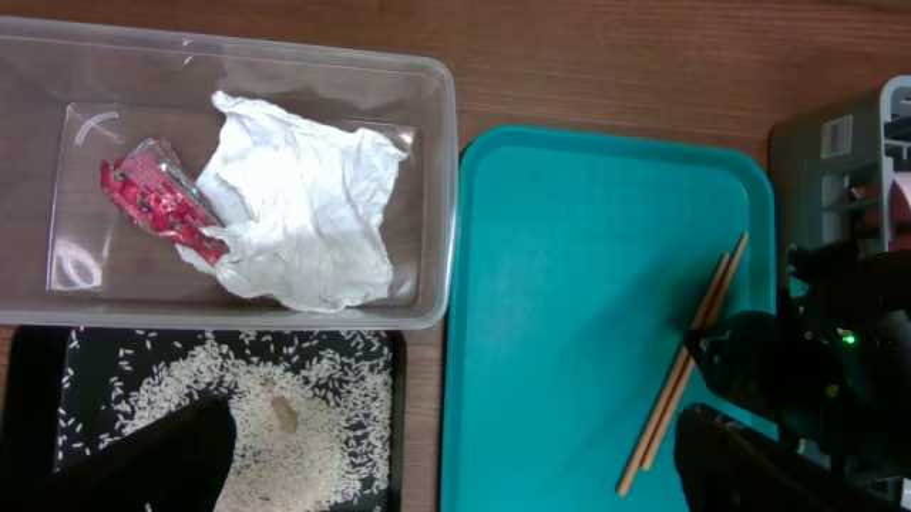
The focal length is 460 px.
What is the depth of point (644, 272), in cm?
42.9
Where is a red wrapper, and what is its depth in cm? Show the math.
Location: (150, 189)
Edges: (138, 226), (195, 188)
Apparent size = sqrt((195 - 138)^2 + (226 - 188)^2) = 69 px
Actual size ≈ 4.9 cm
Distance = focal length * actual size / apparent size = 460 * 4.9 / 69 = 32.7 cm
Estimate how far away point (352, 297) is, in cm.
37.8
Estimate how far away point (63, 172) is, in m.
0.366
